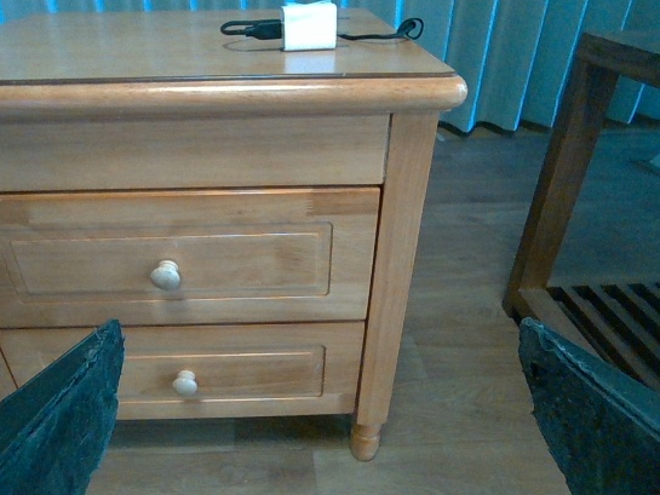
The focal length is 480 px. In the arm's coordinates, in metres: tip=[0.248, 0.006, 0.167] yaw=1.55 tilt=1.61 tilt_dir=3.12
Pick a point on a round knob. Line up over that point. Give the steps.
Round knob: pixel (166, 277)
Spot straight below the gripper: below the image
Gap right in the image ≈ -0.106 m
Gap up in the image ≈ 0.269 m
Image right, in the arm's axes = (cos(yaw), sin(yaw)) = (cos(1.55), sin(1.55)) = (0.021, 1.000)
Image up, in the arm's axes = (-sin(yaw), cos(yaw)) = (-1.000, 0.021)
Move = gap right × image right + gap up × image up = -0.106 × (0.021, 1.000) + 0.269 × (-1.000, 0.021) = (-0.271, -0.100) m
Goal = tip + move = (0.248, 0.006) + (-0.271, -0.100) = (-0.023, -0.094) m
Distance to move = √((-0.271)² + (-0.100)²) = 0.289 m
Lined up before moving (within 0.02 m)? 0.289 ≥ 0.02, so no
